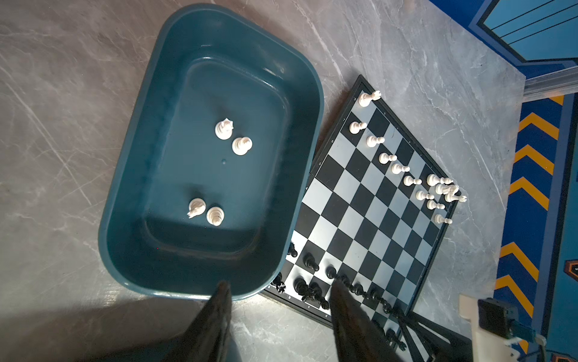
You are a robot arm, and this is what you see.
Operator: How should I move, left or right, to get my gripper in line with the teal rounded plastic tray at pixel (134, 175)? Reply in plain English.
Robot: That's left.
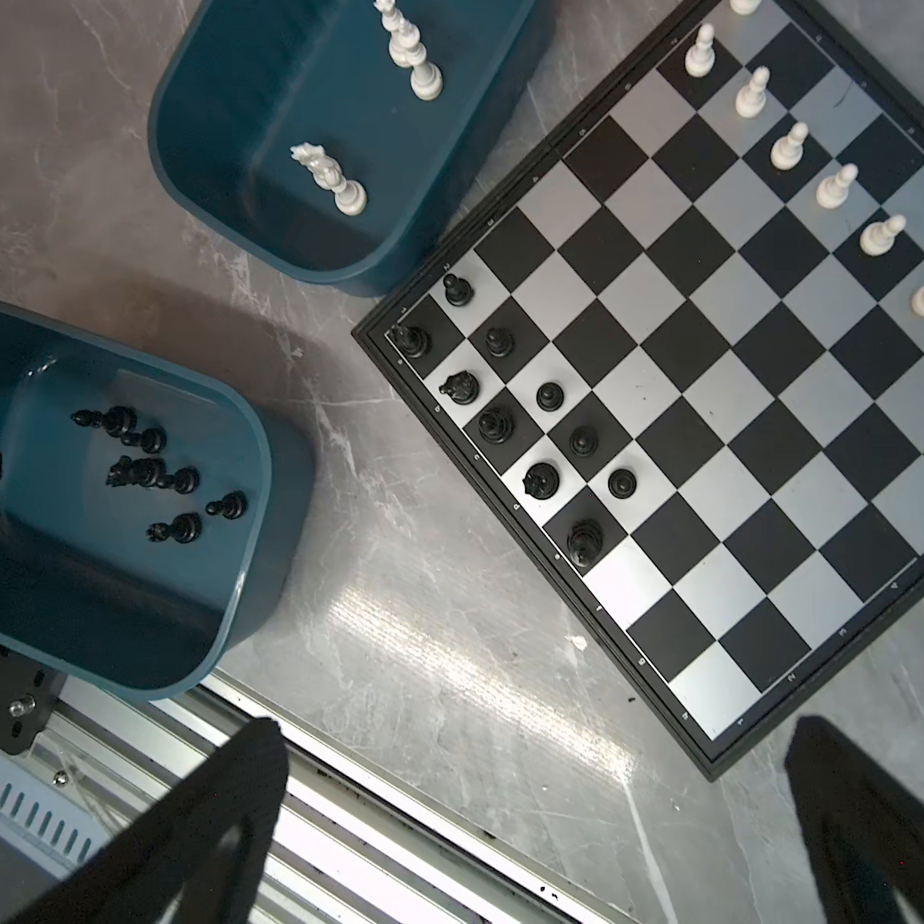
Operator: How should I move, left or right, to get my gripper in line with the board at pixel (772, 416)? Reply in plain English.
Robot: That's right.
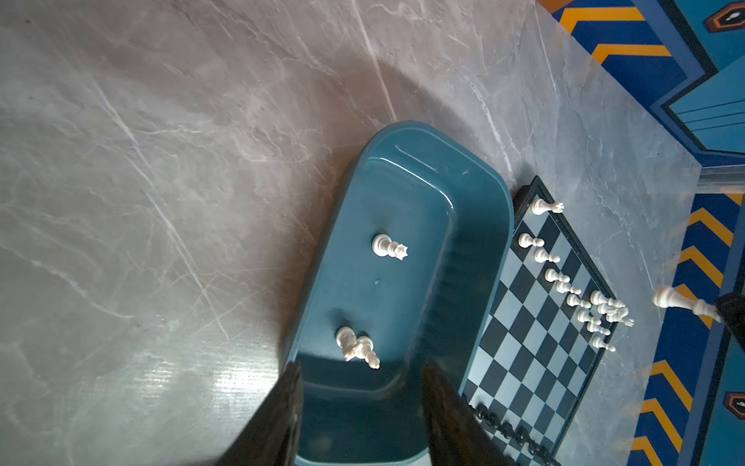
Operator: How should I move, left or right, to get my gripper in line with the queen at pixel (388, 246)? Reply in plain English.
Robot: That's right.
